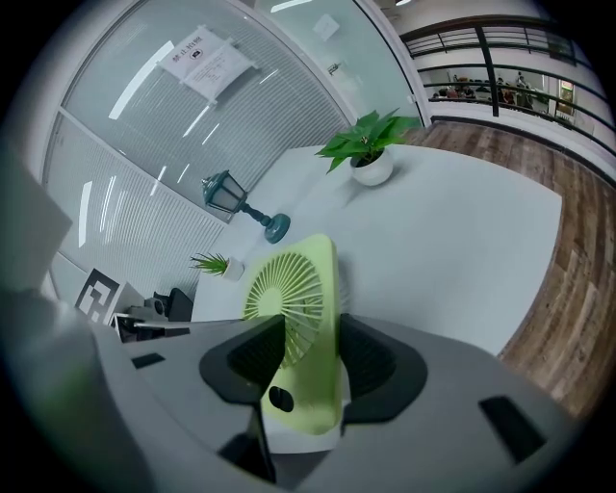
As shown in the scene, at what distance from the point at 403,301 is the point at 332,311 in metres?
0.069

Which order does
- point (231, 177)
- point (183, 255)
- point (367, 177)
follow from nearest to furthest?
point (367, 177) → point (231, 177) → point (183, 255)

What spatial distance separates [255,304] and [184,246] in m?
1.021

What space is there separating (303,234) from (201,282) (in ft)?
2.628

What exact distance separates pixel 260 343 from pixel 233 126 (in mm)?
961

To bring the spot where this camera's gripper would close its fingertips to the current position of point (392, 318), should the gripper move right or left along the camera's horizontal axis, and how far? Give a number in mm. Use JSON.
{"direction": "right", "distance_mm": 80}

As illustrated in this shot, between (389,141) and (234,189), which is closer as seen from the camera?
(389,141)

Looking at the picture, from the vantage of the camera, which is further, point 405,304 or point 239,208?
point 239,208

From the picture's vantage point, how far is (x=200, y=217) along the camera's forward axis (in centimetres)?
75.9

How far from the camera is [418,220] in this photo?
138 millimetres

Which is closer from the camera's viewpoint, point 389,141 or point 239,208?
point 389,141

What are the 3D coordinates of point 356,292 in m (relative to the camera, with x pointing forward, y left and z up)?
(0.151, -0.048, -0.053)

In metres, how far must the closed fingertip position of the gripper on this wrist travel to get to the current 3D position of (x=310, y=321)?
0.010

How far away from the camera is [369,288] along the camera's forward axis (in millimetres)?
144

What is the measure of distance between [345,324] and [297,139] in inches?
38.78

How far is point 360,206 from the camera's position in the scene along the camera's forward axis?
0.202 m

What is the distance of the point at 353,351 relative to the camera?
3.21 inches

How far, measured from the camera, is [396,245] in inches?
5.70

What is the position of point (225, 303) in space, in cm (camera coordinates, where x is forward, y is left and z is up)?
(35.8, 24.3, -16.8)

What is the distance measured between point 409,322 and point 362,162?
0.193 m

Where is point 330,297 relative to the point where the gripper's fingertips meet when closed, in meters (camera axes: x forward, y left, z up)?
(0.001, -0.021, 0.012)

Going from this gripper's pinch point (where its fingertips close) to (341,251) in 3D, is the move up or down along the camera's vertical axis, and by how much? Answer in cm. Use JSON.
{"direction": "up", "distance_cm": 4.3}

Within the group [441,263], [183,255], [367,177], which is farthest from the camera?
[183,255]

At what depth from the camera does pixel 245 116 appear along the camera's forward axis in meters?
0.601

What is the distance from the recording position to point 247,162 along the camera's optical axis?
737 millimetres

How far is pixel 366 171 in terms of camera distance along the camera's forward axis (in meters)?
0.172

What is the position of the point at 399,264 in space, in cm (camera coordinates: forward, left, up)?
(13.3, -8.8, -2.1)
